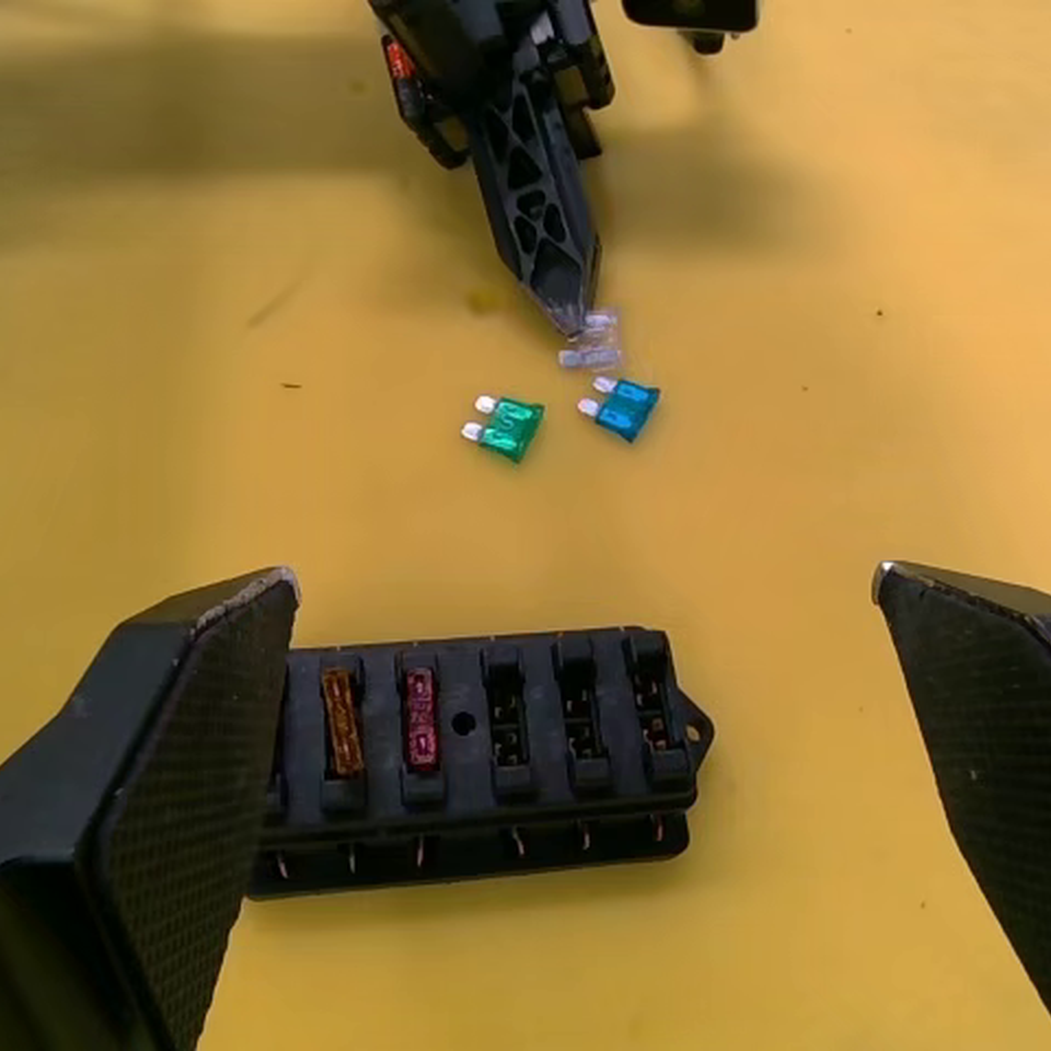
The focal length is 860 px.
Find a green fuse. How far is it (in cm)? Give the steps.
Location: (509, 430)
Edge pixels: (475, 408), (534, 437)
Apparent span = √((534 - 475)² + (437 - 408)²) = 66 px
Physical span ≈ 1.9 cm
Distance from the camera = focal length × physical span / apparent span = 860 × 1.9 / 66 = 24.8 cm
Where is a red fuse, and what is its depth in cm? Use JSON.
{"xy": [421, 714], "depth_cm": 16.4}
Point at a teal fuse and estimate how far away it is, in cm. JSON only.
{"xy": [622, 403], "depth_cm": 23.8}
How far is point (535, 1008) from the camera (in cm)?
16.8
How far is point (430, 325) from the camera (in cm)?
24.9
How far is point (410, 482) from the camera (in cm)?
22.3
